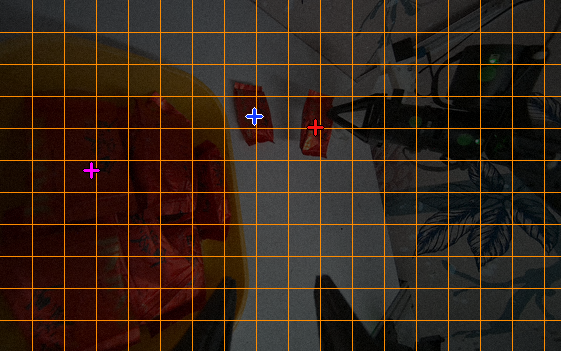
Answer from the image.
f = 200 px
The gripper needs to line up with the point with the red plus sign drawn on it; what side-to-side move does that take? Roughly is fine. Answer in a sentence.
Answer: Roughly 6 cm right for the point with the red plus sign drawn on it.
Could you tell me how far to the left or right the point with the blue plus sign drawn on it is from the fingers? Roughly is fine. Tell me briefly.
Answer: Approximately 4 cm left.
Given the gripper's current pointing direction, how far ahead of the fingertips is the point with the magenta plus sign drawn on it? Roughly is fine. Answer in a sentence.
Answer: That'd be 6 cm.
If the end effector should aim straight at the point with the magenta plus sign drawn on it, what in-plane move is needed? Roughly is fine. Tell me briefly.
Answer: 13 cm left and 2 cm up in the gripper's frame.
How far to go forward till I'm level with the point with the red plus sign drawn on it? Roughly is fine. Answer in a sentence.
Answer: The point with the red plus sign drawn on it is 26 cm ahead.
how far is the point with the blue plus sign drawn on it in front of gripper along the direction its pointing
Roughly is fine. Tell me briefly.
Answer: Close to 26 cm.
